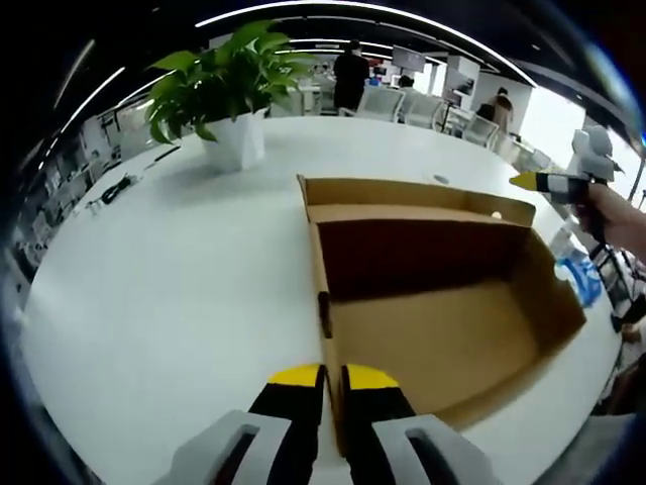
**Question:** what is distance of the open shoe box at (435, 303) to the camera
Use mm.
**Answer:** 200 mm

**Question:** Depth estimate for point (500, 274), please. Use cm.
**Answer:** 23.5 cm

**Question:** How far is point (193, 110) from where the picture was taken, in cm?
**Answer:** 25.1 cm

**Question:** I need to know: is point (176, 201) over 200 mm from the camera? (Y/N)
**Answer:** Y

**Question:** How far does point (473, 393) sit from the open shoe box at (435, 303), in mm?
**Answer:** 103 mm

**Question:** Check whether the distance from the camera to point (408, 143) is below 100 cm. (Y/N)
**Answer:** Y

